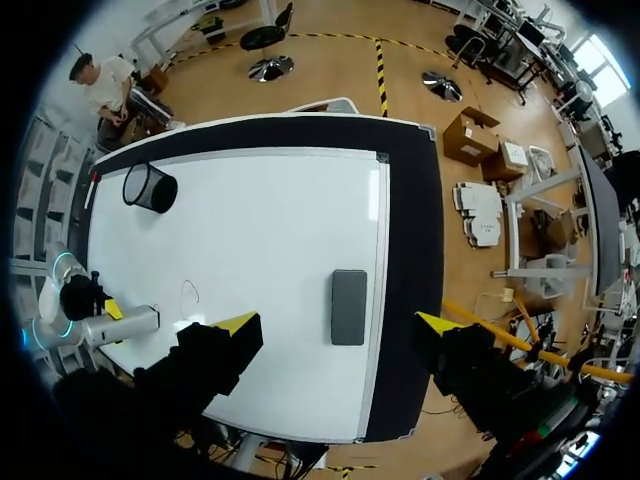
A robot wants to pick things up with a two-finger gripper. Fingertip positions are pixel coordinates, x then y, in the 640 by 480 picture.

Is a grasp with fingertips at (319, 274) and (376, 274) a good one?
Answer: No

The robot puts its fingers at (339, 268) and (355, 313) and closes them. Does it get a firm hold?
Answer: No

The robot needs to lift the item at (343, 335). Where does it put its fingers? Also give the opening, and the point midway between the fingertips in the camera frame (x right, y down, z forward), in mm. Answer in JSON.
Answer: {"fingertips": [[324, 306], [370, 306]], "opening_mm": 70, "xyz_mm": [23, 101, 310]}

